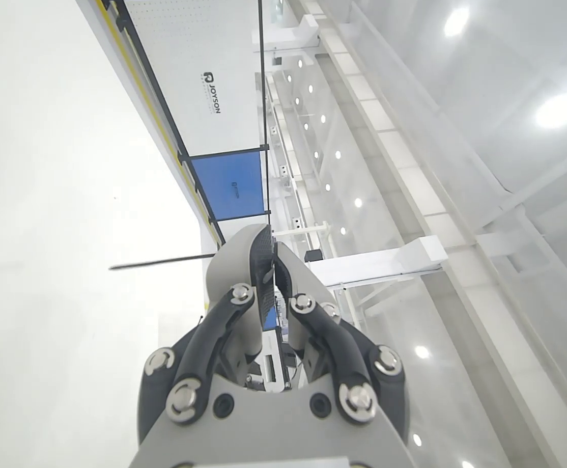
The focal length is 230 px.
Operator: How far back is pixel [292, 93] relative to pixel [486, 6], as seen by the camera?
A: 48.7 feet
B: 10.7 feet
C: 22.9 feet
Robot: B: 10.7 feet
Operator: Nearer to camera: pixel [425, 360], or pixel [484, 46]?
A: pixel [425, 360]
B: pixel [484, 46]
Robot: B: pixel [484, 46]
Operator: How far does pixel [462, 153] lie from the point of view of this shot?
A: 9.4 feet
B: 13.6 feet
Robot: A: 9.4 feet
